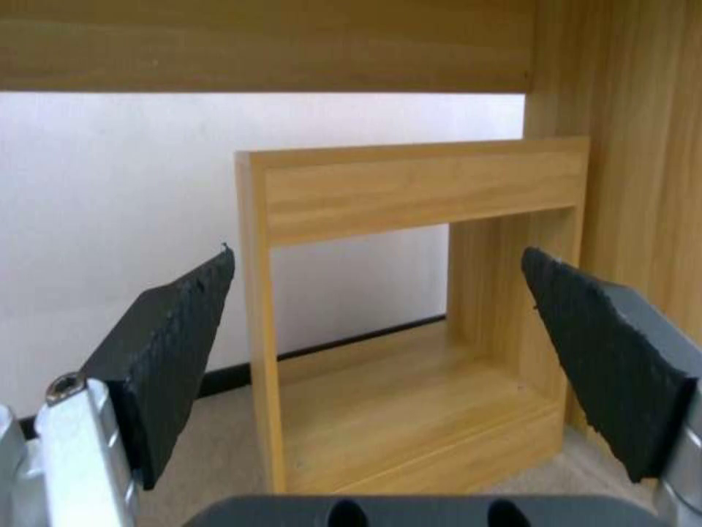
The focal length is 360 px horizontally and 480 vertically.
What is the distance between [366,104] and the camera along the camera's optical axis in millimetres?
962

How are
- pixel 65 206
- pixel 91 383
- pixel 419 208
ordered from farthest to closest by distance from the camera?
pixel 65 206
pixel 419 208
pixel 91 383

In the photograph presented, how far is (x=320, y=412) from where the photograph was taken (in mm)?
702

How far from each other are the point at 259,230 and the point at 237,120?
497 mm

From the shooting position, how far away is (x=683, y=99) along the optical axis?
50.9cm

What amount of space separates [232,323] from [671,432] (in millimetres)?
950

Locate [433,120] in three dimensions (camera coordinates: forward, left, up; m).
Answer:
(1.043, -0.232, 0.308)

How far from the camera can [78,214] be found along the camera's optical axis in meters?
0.775

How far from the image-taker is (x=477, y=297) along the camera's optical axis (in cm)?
86.5

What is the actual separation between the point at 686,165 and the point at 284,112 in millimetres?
774

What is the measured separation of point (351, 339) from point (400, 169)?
62.2 centimetres

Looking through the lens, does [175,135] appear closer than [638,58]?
No

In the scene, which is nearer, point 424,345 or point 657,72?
point 657,72

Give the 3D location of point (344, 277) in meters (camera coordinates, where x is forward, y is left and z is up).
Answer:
(1.014, 0.027, -0.033)

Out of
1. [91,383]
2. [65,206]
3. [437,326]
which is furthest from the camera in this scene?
[437,326]

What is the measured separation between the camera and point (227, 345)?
3.093 ft

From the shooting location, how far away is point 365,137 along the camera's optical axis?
3.208 feet

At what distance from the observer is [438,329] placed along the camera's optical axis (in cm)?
98.4

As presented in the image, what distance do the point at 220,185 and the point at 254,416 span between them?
43.1 centimetres

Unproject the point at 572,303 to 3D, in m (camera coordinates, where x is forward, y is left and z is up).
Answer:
(0.103, -0.063, -0.009)

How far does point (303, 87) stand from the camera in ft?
2.003

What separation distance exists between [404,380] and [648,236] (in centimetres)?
47.6

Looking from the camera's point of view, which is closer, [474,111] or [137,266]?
[137,266]
